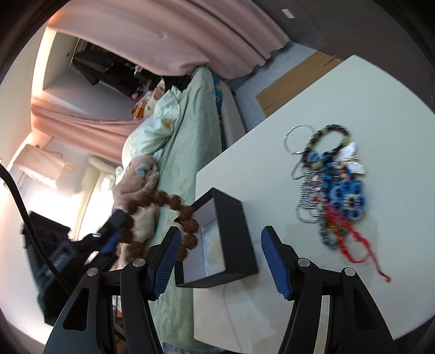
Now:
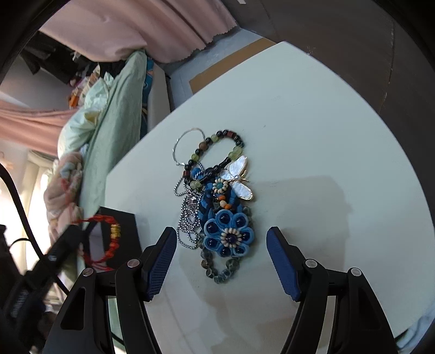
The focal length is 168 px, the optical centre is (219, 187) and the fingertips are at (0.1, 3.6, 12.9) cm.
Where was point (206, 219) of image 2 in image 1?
[330, 188]
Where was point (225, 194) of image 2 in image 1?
[344, 169]
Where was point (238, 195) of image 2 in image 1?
[353, 170]
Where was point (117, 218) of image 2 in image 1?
[226, 201]
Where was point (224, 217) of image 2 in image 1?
[345, 185]
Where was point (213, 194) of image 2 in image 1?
[334, 170]
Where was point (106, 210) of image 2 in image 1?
[218, 193]
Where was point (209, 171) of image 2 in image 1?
[328, 154]
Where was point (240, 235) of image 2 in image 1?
[357, 201]
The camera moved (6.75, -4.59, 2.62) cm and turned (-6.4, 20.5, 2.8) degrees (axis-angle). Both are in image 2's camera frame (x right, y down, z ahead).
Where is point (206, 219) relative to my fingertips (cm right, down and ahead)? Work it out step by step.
Same point in image 1: (330, 188)
Lens distortion: too large to triangulate
Depth by eye ≈ 13.9 cm
Right of the camera = (x − centre x) × depth / focal length = (206 − 219) × 13.9 / 168 = -1.1 cm
Down from the camera = (y − centre y) × depth / focal length = (219 − 187) × 13.9 / 168 = 2.6 cm
Offset = (right, down, depth) − fingertips = (-1.1, 2.6, 13.9) − (0.1, 3.6, 12.9) = (-1.2, -1.0, 1.0) cm
Between the fingers? maybe
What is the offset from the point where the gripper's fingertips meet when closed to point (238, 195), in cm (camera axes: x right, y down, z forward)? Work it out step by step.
Same point in image 1: (353, 170)
Lens distortion: too large to triangulate
Depth by eye ≈ 14.2 cm
Right of the camera = (x − centre x) × depth / focal length = (238 − 219) × 14.2 / 168 = 1.6 cm
Down from the camera = (y − centre y) × depth / focal length = (195 − 187) × 14.2 / 168 = 0.7 cm
Offset = (right, down, depth) − fingertips = (1.6, 0.7, 14.2) − (0.1, 3.6, 12.9) = (1.5, -2.9, 1.3) cm
Between the fingers? no
